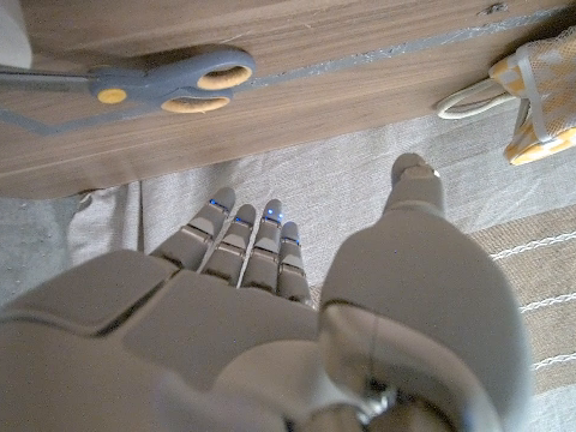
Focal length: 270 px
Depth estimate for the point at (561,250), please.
49.5 cm

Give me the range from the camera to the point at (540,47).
27.7 cm

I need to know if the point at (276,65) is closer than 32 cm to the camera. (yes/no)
yes

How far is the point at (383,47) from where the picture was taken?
24.9 cm

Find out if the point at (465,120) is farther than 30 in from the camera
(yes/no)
no

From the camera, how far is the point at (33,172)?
35.8 cm

